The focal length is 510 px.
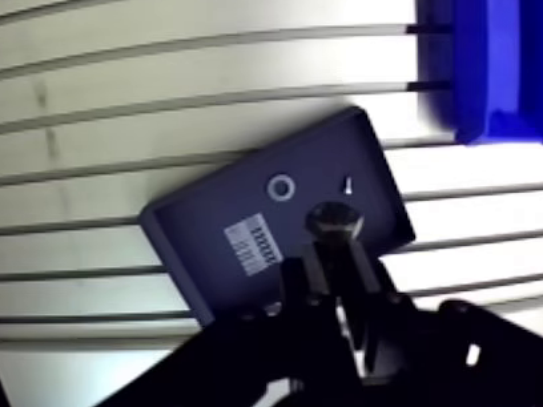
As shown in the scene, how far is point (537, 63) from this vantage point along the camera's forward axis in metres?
0.41

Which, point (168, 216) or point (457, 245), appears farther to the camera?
point (457, 245)

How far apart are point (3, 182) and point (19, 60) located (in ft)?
0.39

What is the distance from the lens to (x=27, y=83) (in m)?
0.41

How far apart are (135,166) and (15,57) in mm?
150

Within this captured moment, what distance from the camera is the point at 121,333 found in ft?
1.60

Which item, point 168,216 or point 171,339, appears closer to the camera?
point 168,216

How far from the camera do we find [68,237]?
0.45 metres

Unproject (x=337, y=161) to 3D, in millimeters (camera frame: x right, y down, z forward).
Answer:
(57, -36, 437)

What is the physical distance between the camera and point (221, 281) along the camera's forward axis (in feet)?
1.52

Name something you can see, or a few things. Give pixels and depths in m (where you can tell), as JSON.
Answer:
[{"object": "label", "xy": [250, 242], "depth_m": 0.455}, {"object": "ring", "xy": [278, 186]}]

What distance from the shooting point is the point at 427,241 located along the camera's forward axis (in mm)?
468

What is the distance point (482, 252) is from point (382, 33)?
0.758 ft

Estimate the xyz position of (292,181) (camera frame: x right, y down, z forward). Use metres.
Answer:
(0.018, -0.019, 0.438)

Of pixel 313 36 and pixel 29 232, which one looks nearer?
pixel 313 36

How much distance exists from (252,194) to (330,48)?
0.467 ft

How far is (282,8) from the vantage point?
402 mm

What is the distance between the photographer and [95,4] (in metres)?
0.40
